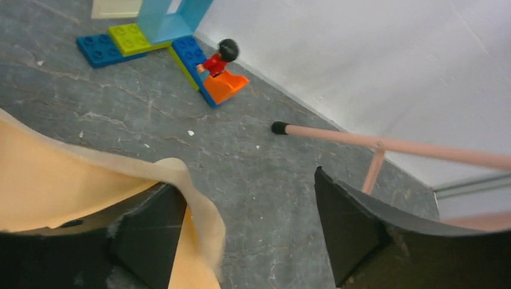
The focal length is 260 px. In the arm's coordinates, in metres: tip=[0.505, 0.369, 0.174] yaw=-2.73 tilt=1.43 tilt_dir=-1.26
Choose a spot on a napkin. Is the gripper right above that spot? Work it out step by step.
Napkin: at (61, 187)
Spot straight below the gripper: (166, 224)
Gap right in the image ≈ -0.095 m
Gap up in the image ≈ 0.017 m
Image right, in the arm's axes = (cos(yaw), sin(yaw)) = (cos(-2.73), sin(-2.73)) = (-0.916, -0.400)
Image up, in the arm's axes = (-sin(yaw), cos(yaw)) = (0.400, -0.916)
Move = gap right × image right + gap up × image up = -0.095 × (-0.916, -0.400) + 0.017 × (0.400, -0.916) = (0.094, 0.022) m
Goal = tip + move = (0.505, 0.369) + (0.094, 0.022) = (0.599, 0.391) m
Distance to move = √(0.094² + 0.022²) = 0.097 m
Lined up (within 0.02 m)? 0.097 ≥ 0.02, so no
